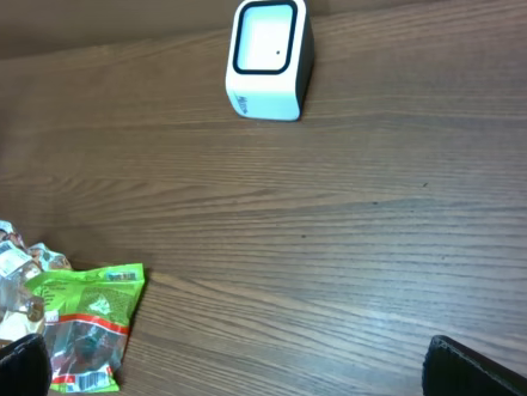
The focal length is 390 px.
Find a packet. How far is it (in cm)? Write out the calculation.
Pixel: (90, 297)
Opposite edges: (84, 272), (94, 391)
Span in pixels = sqrt((94 - 84)^2 + (391 - 272)^2) = 119 px
Actual span ≈ 14.1 cm
Depth = focal length * actual span / span in pixels = 390 * 14.1 / 119 = 46.2 cm
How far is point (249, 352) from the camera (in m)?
0.41
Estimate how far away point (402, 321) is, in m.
0.37
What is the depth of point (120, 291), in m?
0.47
